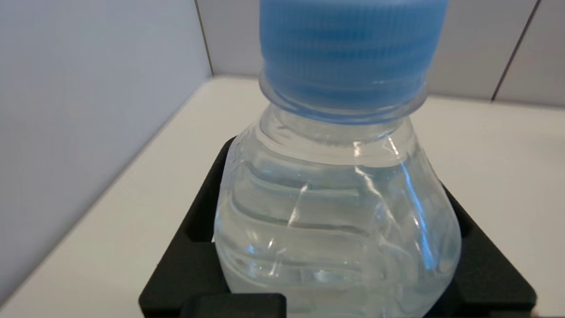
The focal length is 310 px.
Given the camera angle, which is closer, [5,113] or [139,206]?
[5,113]

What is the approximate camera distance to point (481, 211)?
0.901 ft

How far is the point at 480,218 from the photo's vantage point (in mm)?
269

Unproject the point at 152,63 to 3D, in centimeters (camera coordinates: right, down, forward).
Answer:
(-15.0, -11.1, 36.1)

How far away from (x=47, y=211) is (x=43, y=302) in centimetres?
7.4

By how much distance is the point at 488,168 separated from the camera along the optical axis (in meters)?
0.312

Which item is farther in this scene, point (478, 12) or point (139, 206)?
point (478, 12)

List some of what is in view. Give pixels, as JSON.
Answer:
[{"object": "clear shoulder", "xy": [337, 221]}, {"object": "light-blue cap", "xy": [352, 44]}]

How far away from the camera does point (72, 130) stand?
0.278 metres

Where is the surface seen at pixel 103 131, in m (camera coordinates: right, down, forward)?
(-0.177, -0.028, 0.312)

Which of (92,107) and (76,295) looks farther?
(92,107)

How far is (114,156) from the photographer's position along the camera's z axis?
33.0 centimetres

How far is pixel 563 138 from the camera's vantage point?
0.338 meters

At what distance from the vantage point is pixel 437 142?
0.345 meters

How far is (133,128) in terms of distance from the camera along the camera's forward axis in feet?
1.144

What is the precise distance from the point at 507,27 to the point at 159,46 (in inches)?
15.69

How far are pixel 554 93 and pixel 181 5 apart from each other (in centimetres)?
47.8

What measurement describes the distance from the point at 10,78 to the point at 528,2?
0.475 meters
